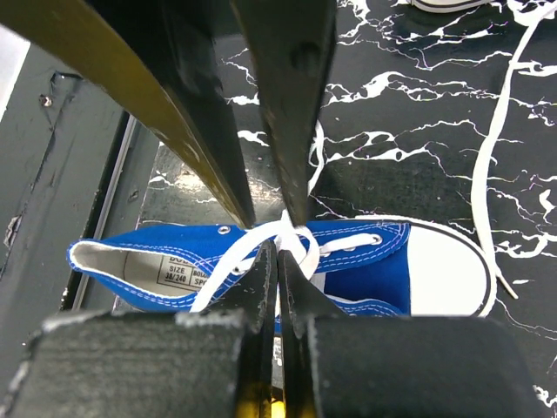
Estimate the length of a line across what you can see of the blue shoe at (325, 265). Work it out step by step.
Real size: about 24.3 cm
Endpoints: (70, 265), (487, 265)
Size in pixels = 487 - 70 = 417 px
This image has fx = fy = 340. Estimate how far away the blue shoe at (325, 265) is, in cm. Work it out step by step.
Depth = focal length * real size / size in pixels = 340 * 24.3 / 417 = 19.8 cm
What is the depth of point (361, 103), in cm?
27.8
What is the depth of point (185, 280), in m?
0.246
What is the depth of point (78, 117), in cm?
31.0
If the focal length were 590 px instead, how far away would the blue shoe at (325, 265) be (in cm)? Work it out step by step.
Depth = focal length * real size / size in pixels = 590 * 24.3 / 417 = 34.4 cm
